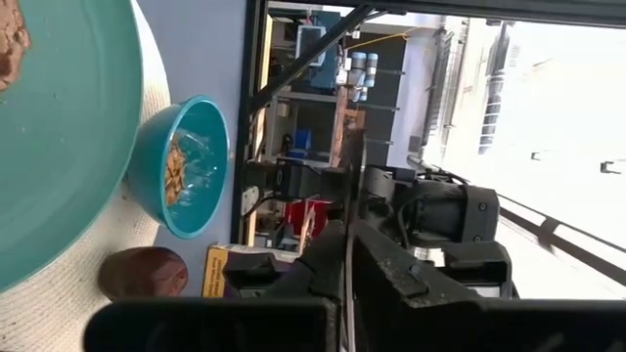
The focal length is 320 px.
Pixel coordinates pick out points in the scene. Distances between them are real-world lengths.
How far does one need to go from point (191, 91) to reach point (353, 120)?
9.481 ft

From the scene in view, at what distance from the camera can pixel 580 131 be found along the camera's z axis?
273.0 centimetres

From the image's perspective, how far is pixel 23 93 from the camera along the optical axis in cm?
19.8

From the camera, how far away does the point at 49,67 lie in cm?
21.2

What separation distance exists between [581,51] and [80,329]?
3842 millimetres

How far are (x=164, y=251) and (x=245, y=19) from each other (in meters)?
0.466

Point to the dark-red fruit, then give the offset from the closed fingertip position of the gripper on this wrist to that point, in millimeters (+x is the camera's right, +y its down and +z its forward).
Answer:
(142, 272), offset (-164, 66, 170)

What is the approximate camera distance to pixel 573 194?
106.52 inches

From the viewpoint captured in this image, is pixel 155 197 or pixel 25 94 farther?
pixel 155 197

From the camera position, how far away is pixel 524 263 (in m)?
3.128

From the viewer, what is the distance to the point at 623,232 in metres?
2.246

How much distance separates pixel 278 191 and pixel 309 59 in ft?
0.871

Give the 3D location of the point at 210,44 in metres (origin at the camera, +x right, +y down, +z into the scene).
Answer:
(-0.153, -0.197, 0.466)

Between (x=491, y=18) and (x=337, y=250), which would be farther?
(x=491, y=18)

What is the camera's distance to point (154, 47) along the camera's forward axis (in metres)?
0.330

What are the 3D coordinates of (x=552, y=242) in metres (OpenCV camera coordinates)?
(1.386, 0.381, 1.819)

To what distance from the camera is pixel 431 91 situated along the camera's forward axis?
14.641 ft

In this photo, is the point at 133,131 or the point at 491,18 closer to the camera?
the point at 133,131
